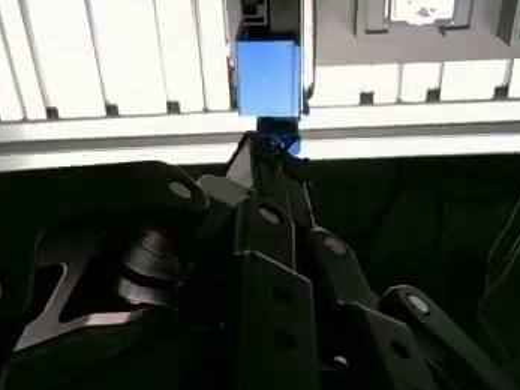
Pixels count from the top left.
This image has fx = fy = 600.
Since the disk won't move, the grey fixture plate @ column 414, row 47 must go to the left in the image to meet it.
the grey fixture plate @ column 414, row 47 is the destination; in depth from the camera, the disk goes farther
